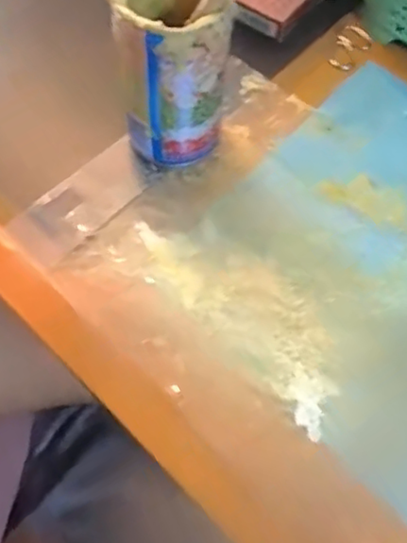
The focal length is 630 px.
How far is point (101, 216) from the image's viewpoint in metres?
0.398

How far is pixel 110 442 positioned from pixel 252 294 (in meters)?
0.202

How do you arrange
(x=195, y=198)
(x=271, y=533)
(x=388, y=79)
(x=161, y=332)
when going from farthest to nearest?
1. (x=388, y=79)
2. (x=195, y=198)
3. (x=161, y=332)
4. (x=271, y=533)

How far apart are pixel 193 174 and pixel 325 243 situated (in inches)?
3.80

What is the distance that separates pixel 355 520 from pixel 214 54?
0.812 feet

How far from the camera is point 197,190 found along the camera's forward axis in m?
0.412

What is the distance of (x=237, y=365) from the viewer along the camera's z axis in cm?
36.2

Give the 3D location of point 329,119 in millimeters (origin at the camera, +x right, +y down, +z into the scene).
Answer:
(90, -110, 442)

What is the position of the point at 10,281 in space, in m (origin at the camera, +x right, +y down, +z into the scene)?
(-0.117, 0.005, 0.384)

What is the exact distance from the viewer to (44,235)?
39.5 centimetres

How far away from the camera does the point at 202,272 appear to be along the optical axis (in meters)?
0.384

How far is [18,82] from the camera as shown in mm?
472

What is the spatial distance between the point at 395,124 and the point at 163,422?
255 mm

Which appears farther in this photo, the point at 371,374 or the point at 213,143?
the point at 213,143

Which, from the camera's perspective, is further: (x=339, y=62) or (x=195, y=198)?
(x=339, y=62)

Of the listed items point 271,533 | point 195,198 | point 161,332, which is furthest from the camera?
point 195,198

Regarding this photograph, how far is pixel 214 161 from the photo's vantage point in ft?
1.377

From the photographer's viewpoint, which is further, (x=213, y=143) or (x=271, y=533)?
(x=213, y=143)

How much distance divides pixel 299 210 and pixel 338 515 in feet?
0.559

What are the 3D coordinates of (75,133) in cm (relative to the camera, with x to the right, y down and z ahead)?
(-10.4, -11.2, 49.4)

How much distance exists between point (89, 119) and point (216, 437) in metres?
0.272

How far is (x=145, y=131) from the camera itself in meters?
0.392

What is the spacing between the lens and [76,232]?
0.394 m
